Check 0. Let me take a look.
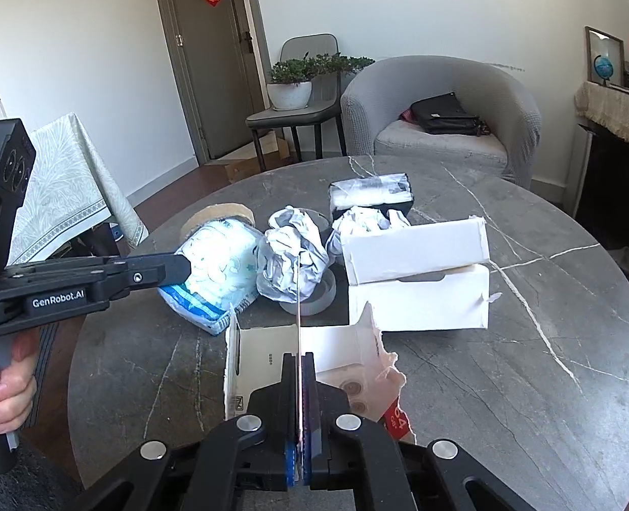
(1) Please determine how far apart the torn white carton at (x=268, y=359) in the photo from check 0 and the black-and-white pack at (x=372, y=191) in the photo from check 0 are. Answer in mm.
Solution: Somewhere around 118 mm.
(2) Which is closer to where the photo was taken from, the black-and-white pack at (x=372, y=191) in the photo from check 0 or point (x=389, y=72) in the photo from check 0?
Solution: The black-and-white pack at (x=372, y=191) in the photo from check 0 is nearer.
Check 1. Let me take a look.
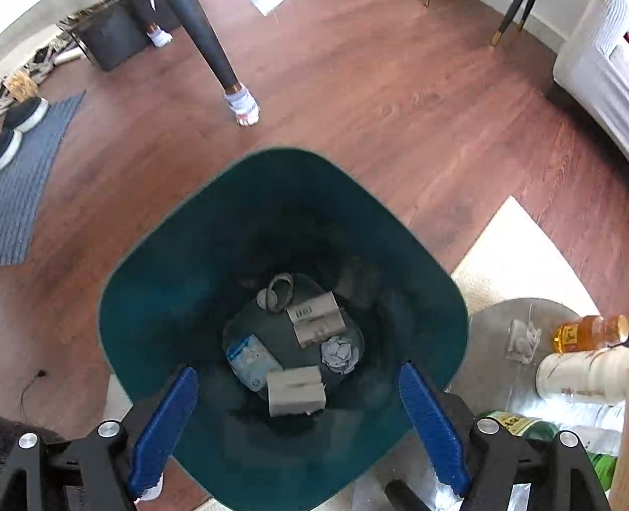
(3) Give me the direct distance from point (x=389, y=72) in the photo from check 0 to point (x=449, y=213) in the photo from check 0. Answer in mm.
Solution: I get 1197 mm.
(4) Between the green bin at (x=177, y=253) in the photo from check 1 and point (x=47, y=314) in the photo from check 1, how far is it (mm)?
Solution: Best guess: 492 mm.
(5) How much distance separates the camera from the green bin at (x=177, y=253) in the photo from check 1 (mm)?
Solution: 249 mm from the camera.
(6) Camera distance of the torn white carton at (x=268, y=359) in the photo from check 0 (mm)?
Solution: That's 127 mm.
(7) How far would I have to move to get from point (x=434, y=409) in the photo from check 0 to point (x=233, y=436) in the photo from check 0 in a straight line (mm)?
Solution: I get 104 mm.
